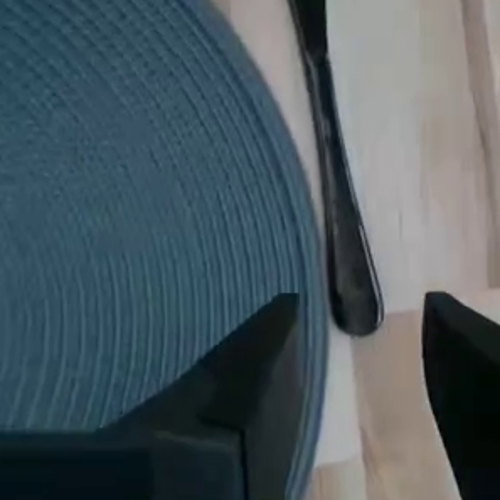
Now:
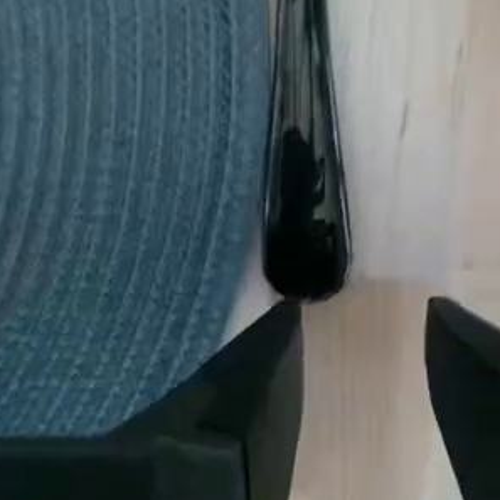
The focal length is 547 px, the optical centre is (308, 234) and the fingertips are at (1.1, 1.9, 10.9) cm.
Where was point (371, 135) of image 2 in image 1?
[383, 234]
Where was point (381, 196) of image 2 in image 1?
[395, 267]
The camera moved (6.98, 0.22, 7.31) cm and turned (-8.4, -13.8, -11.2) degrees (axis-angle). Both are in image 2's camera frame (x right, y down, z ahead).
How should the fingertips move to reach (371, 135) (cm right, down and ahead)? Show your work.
In image 1: (383, 234)
Lens distortion: small
Corrected for the turn = (383, 234) rotated by (8.4, 13.8, 11.2) degrees = (532, 180)
Shift in x = 532 - 371 = 161 px
Pixels from centre = 532 - 308 = 224 px
Depth = (focal length · move right - pixels from centre · move ahead) / shift = (547 · 6.98 - 224 · 7.31) / 161 = (3818.06 - 1637.44) / 161 = 2180.62 / 161 = 13.5 cm
Right of the camera = (x - centre x) · depth / focal length = (371 - 308) · 13.5 / 547 = 1.6 cm
Down from the camera = (y - centre y) · depth / focal length = (135 - 234) · 13.5 / 547 = -2.4 cm
Offset = (right, down, depth) - fingertips = (1.6, -2.4, 13.5) - (1.1, 1.9, 10.9) = (0.5, -4.3, 2.6) cm
Between the fingers? no
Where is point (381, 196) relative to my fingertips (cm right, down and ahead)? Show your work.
In image 1: (395, 267)
Lens distortion: small
Corrected for the turn = (395, 267) rotated by (8.4, 13.8, 11.2) degrees = (537, 217)
Shift in x = 537 - 381 = 156 px
Pixels from centre = 537 - 308 = 229 px
Depth = (focal length · move right - pixels from centre · move ahead) / shift = (547 · 6.98 - 229 · 7.31) / 156 = (3818.06 - 1673.99) / 156 = 2144.07 / 156 = 13.7 cm
Right of the camera = (x - centre x) · depth / focal length = (381 - 308) · 13.7 / 547 = 1.8 cm
Down from the camera = (y - centre y) · depth / focal length = (196 - 234) · 13.7 / 547 = -1.0 cm
Offset = (right, down, depth) - fingertips = (1.8, -1.0, 13.7) - (1.1, 1.9, 10.9) = (0.7, -2.9, 2.8) cm
Between the fingers? no
